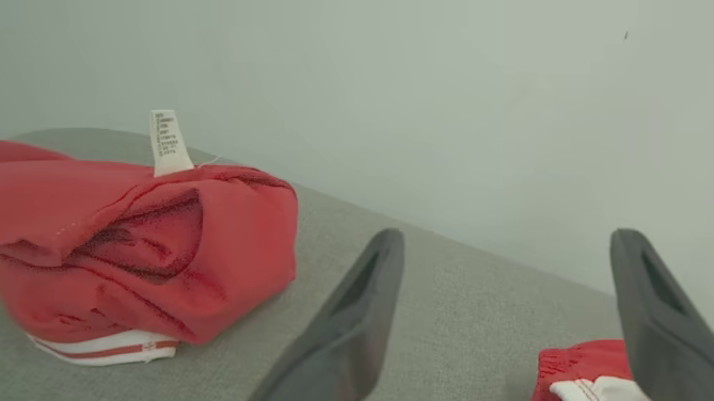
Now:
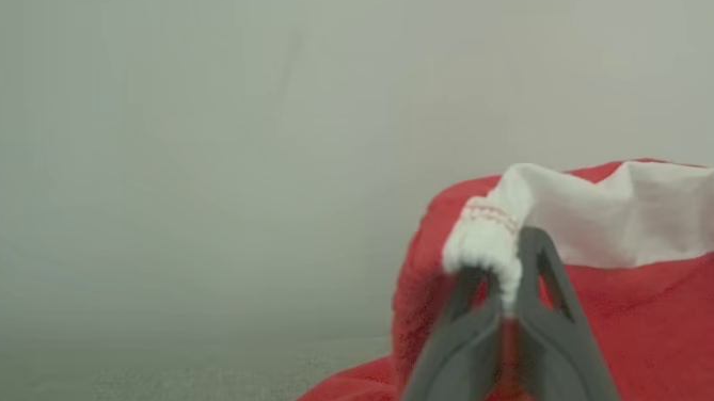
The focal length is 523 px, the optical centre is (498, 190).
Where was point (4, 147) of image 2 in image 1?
[354, 104]
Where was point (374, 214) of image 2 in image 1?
[518, 202]
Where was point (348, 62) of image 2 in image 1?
[534, 107]
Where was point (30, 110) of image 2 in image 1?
[374, 89]
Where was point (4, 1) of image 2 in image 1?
[386, 36]
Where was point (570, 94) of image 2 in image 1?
[660, 162]
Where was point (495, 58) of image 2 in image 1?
[618, 127]
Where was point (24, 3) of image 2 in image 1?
[394, 39]
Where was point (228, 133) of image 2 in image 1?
[459, 129]
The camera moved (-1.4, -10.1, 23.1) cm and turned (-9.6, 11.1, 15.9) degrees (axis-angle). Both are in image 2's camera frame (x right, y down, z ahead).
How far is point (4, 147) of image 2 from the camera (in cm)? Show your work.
Match in image 1: (354, 104)
Lens distortion: too large to triangulate
Depth ≈ 29.6 cm
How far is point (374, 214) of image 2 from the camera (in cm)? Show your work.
Match in image 1: (518, 202)
Lens distortion: small
Without the rotation = (518, 202) rotated by (9.6, -11.1, -15.9) degrees = (407, 123)
Parallax in y = 123 − 214 = -91 px
Pixels from centre = 123 − 190 = -67 px
Depth = (focal length × move down − pixels from centre × move ahead) / parallax = (523 × (-10.1) − (-67) × 23.1) / (-91) = (-5282.3 − (-1547.7)) / (-91) = -3734.6 / (-91) = 41.0 cm
